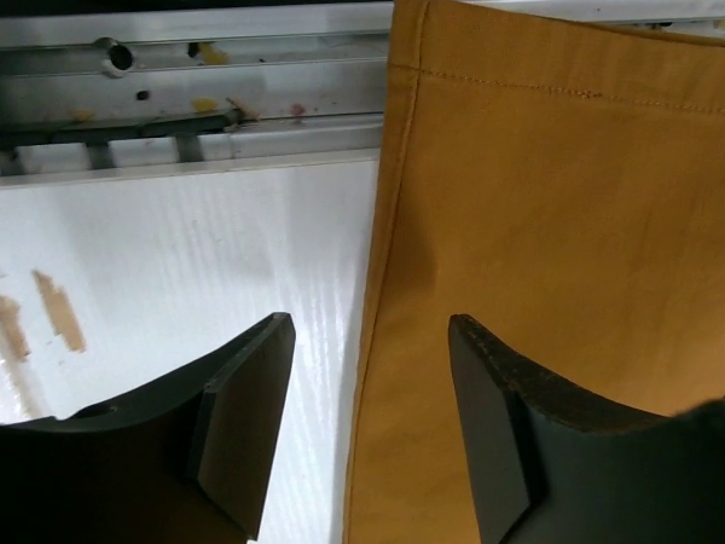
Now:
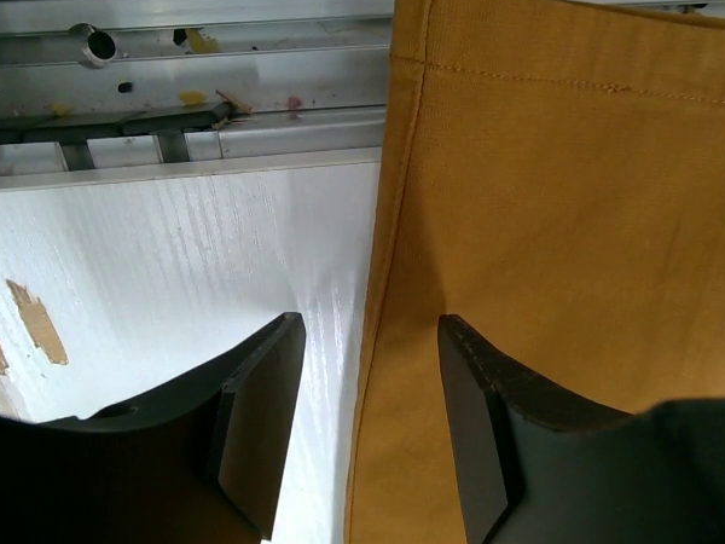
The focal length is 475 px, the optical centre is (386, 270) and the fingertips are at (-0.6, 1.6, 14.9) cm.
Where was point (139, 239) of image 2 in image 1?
[157, 232]
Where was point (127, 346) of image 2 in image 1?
[142, 334]
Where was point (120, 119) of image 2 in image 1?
[138, 122]
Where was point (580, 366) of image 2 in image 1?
[563, 350]
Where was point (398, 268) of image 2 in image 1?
[395, 258]
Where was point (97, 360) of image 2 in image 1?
[113, 348]
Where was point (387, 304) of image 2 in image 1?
[386, 291]
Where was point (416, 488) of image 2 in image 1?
[412, 473]
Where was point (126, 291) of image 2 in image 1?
[144, 281]
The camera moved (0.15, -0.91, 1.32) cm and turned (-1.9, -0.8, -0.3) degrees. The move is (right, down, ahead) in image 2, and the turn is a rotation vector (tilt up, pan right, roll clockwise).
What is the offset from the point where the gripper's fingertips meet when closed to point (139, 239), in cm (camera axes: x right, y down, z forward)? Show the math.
In image 1: (157, 232)
Lens distortion: small
With the camera's turn undone = (157, 232) rotated by (1.9, 0.8, 0.3) degrees = (165, 215)
Disparity in x = 165 - 139 = 26 px
Pixels from centre = 165 - 386 = -221 px
Depth = (focal length · move right - pixels from centre · move ahead) / disparity = (475 · 0.15 - (-221) · 1.32) / 26 = (71.25 - (-291.72)) / 26 = 362.97 / 26 = 14.0 cm
Right of the camera = (x - centre x) · depth / focal length = (139 - 386) · 14.0 / 475 = -7.3 cm
Down from the camera = (y - centre y) · depth / focal length = (239 - 270) · 14.0 / 475 = -0.9 cm
Offset = (right, down, depth) - fingertips = (-7.3, -0.9, 14.0) - (-0.6, 1.6, 14.9) = (-6.7, -2.5, -0.9) cm
Is that point where the fingertips would close? no
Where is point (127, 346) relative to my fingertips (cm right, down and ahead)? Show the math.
In image 1: (142, 334)
Lens distortion: small
With the camera's turn undone = (142, 334) rotated by (1.9, 0.8, 0.3) degrees = (151, 316)
Disparity in y = 316 - 346 = -30 px
Pixels from centre = 316 - 270 = 46 px
Depth = (focal length · move down - pixels from centre · move ahead) / disparity = (475 · (-0.91) - 46 · 1.32) / (-30) = (-432.25 - 60.72) / (-30) = -492.97 / (-30) = 16.4 cm
Right of the camera = (x - centre x) · depth / focal length = (127 - 386) · 16.4 / 475 = -8.9 cm
Down from the camera = (y - centre y) · depth / focal length = (346 - 270) · 16.4 / 475 = 2.6 cm
Offset = (right, down, depth) - fingertips = (-8.9, 2.6, 16.4) - (-0.6, 1.6, 14.9) = (-8.3, 1.0, 1.5) cm
Is that point where the fingertips would close? no
